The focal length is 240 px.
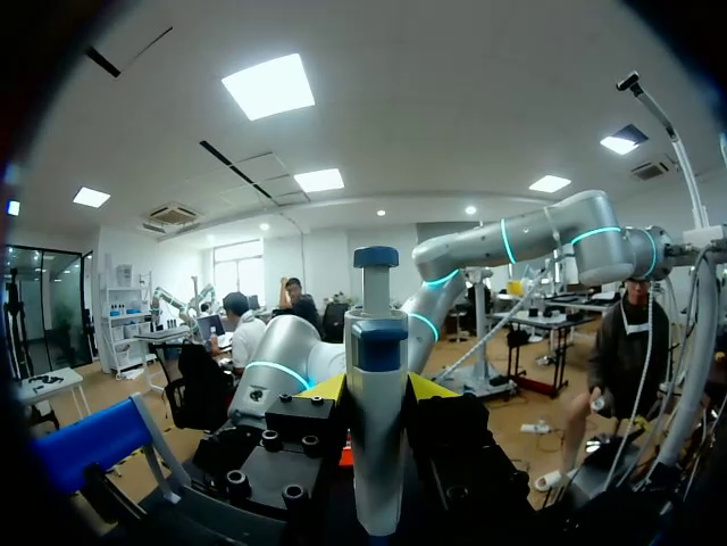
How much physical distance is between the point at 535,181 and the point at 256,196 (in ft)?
14.542

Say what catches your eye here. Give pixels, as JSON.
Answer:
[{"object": "pipette", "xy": [377, 433]}]

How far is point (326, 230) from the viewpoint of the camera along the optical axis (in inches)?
205.77

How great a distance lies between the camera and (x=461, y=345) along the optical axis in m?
3.942

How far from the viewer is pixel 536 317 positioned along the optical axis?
195.9 centimetres

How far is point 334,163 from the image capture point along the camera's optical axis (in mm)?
2597

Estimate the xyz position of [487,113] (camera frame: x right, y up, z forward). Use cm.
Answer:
(104.6, 158.8, 163.4)

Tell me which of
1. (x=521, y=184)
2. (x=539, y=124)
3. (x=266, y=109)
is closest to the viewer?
(x=266, y=109)

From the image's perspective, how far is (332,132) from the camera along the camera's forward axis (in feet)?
6.474

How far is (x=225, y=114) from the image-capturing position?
4.282ft

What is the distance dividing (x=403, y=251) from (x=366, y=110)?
3877 millimetres

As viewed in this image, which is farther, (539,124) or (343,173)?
(343,173)

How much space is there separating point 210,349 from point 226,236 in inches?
153.36

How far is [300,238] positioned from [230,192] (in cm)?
250.1

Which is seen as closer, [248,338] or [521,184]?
[248,338]

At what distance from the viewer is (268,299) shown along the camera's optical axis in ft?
17.011

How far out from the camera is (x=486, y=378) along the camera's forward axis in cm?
217.8

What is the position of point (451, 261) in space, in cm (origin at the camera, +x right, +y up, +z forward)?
(17.3, 5.3, 52.5)
